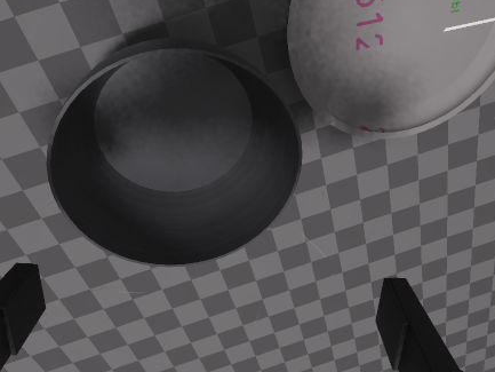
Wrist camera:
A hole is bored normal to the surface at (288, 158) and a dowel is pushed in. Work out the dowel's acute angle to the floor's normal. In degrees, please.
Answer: 85
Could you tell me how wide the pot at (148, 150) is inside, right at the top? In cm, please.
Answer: 10.4
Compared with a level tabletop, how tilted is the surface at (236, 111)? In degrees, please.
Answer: 0
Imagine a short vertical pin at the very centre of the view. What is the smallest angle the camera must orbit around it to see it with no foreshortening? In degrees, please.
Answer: 55
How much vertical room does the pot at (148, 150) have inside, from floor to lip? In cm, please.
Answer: 4.6
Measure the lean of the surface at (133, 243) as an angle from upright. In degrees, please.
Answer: 4
